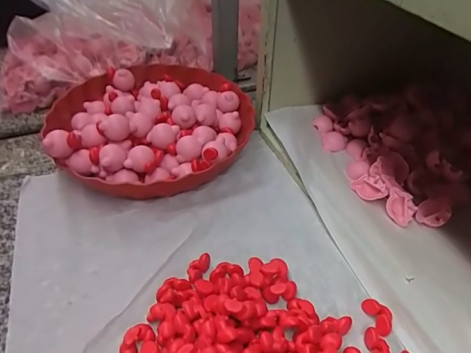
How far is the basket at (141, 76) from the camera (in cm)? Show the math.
Edges: (54, 161), (253, 105)
Physical size ≈ 25.8 cm
Apparent size = √((253 - 54)² + (161 - 105)²) = 207 px
Focal length ≈ 380 px
Depth = focal length × physical size / apparent size = 380 × 25.8 / 207 = 47.4 cm
